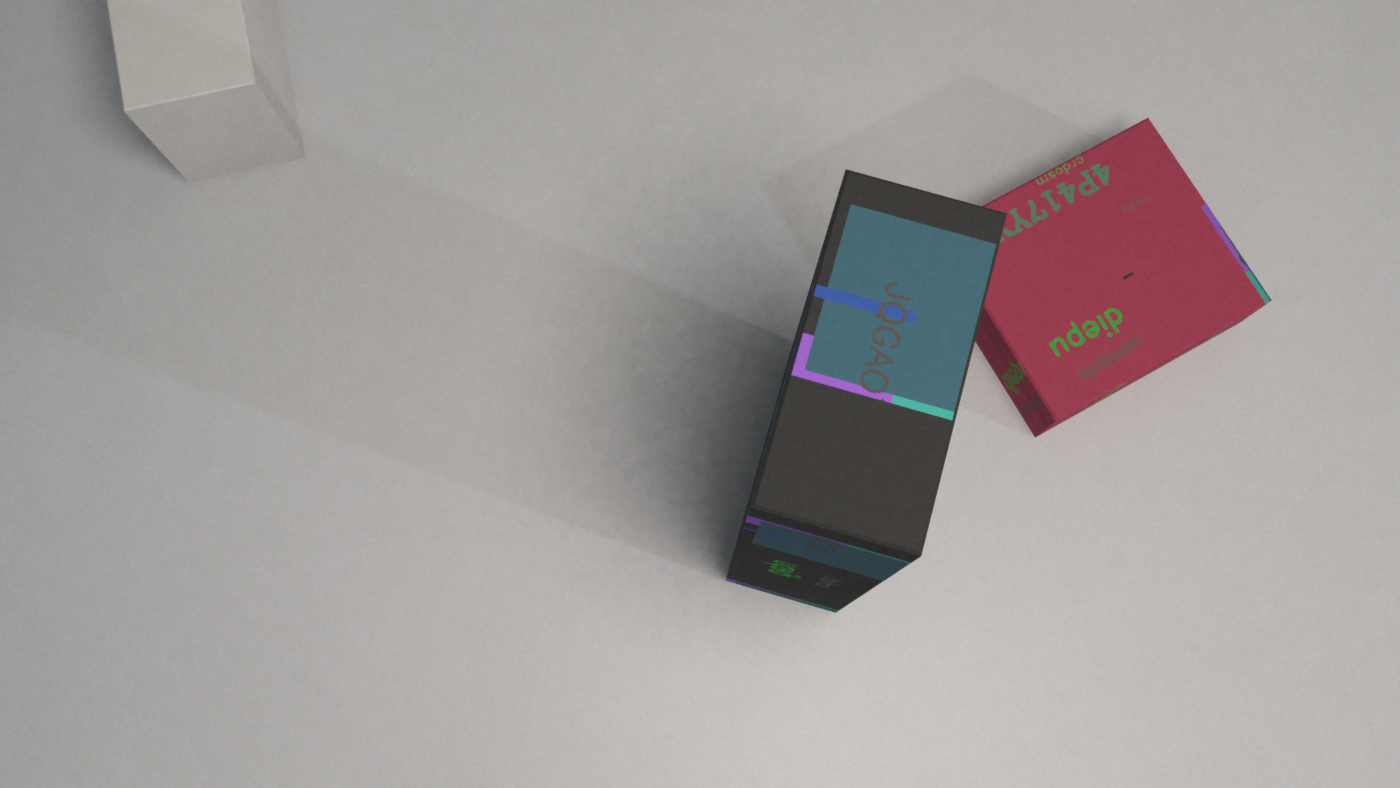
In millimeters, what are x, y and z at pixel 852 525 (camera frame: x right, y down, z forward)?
(34, 29, 302)

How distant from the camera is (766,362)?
48.8 cm

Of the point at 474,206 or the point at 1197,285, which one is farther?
the point at 474,206

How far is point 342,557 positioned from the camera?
46.9 cm

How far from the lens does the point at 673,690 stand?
46.1cm

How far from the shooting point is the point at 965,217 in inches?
12.55

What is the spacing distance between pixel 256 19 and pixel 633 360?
176 millimetres

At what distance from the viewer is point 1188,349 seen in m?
0.477

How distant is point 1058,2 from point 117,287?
0.367 meters

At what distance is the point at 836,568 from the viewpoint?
359 millimetres

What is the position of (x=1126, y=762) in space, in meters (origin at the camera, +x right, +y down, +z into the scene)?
(0.143, 0.124, 0.457)

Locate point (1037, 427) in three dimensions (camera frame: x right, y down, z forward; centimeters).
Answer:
(11.8, 1.2, 47.4)

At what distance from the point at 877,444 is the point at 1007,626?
0.614ft

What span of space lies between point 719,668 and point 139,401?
0.737ft

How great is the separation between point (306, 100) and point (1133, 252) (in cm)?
30.5

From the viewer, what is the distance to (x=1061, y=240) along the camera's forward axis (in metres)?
0.469

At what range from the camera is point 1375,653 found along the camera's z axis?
0.467 metres

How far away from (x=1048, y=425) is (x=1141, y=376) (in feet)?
0.140

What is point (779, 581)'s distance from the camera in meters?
0.425

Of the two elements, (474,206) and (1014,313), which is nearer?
(1014,313)
